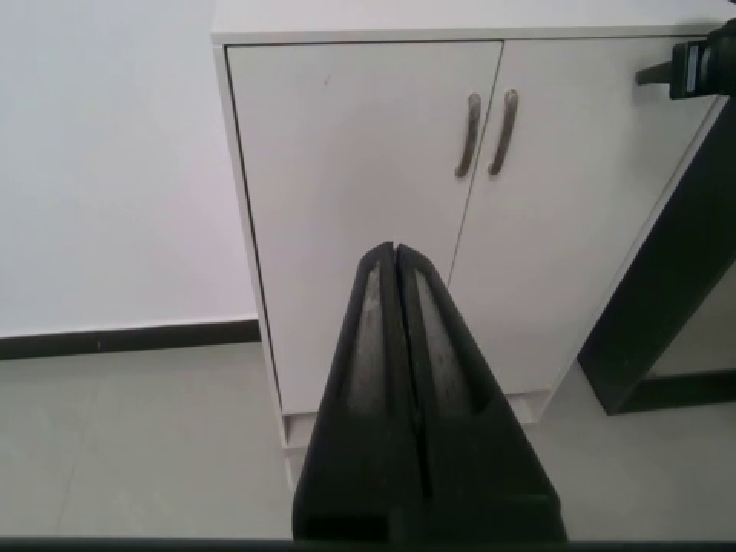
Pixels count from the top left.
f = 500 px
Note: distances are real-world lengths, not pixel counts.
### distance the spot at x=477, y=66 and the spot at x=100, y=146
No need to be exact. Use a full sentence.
The spot at x=477, y=66 and the spot at x=100, y=146 are 0.60 m apart.

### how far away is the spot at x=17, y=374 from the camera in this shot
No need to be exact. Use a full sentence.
Looking through the camera, the spot at x=17, y=374 is about 1.06 m away.

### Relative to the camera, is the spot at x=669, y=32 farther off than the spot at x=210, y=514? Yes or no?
no

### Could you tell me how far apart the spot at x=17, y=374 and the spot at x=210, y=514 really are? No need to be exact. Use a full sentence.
The actual distance between the spot at x=17, y=374 and the spot at x=210, y=514 is close to 0.55 m.

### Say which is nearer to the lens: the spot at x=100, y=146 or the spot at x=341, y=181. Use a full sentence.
The spot at x=100, y=146 and the spot at x=341, y=181 differ in depth, and the closer of them is the spot at x=341, y=181.

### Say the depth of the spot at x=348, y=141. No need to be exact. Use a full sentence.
The z-distance from the camera to the spot at x=348, y=141 is 0.50 m.

